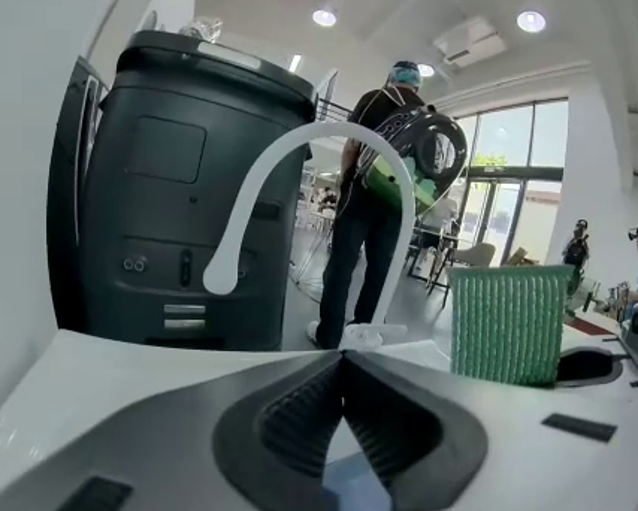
Input: Say which is nearer to the lens: the scrubber @ (507, 323) or the dark cabinet @ (177, 208).
Output: scrubber
Input: Which object, the point at (177, 67) or the point at (505, 78), has more distance to the camera?
Output: point at (505, 78)
Input: Estimate the camera's range to the point at (236, 66). Give it in inches.
Output: 14
Input: How much distance separates the camera from the point at (507, 172)? Give it in inches.
Output: 139
Input: Compare the depth of the point at (438, 304) and the point at (480, 156); which is closer to the camera?
Output: point at (438, 304)
Input: So how far away from us is the point at (208, 206) in this picture? Give it in inches.
Output: 19
